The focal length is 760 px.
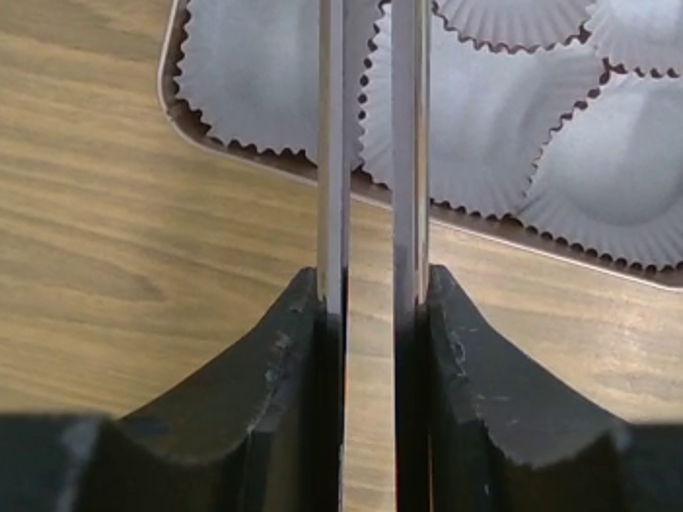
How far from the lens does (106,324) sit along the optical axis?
0.31 metres

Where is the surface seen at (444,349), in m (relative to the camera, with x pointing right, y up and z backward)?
(0.014, -0.012, -0.100)

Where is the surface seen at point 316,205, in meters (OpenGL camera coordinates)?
(-0.009, 0.019, -0.287)

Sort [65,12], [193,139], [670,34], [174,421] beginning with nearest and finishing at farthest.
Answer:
1. [174,421]
2. [193,139]
3. [670,34]
4. [65,12]

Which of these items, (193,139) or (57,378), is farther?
(57,378)

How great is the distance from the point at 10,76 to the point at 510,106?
0.18 meters

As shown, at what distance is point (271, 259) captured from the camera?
295 mm

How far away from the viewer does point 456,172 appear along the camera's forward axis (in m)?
0.25

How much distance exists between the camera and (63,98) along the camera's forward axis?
0.923 ft

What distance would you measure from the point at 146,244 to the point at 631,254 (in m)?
0.18

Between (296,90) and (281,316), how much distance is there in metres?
0.14

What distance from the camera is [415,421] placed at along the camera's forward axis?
0.11 meters

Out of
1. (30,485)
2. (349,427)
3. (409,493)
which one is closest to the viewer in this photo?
(30,485)

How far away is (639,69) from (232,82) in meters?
0.13

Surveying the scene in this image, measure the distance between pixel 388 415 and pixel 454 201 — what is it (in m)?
0.10

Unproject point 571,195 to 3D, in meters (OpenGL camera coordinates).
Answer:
(0.083, 0.022, -0.271)

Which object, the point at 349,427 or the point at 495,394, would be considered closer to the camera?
the point at 495,394

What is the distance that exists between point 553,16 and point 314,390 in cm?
17.0

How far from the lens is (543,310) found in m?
0.29

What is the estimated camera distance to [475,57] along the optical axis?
0.774 feet

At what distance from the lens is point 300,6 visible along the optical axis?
9.23 inches

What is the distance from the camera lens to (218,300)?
0.30m

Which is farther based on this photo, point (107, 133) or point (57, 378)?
point (57, 378)
